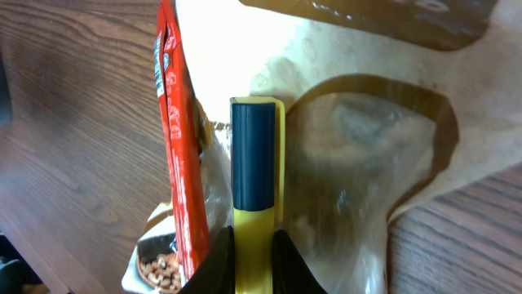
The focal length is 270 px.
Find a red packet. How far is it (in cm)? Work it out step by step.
Pixel: (171, 72)
Edges: (165, 140), (195, 137)
Apparent size = sqrt((195 - 165)^2 + (140 - 137)^2) = 30 px
True size: about 1.4 cm
Depth = focal length * true size / apparent size = 270 * 1.4 / 30 = 12.6 cm
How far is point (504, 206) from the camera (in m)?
0.09
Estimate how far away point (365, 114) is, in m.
0.10
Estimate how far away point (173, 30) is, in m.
0.12
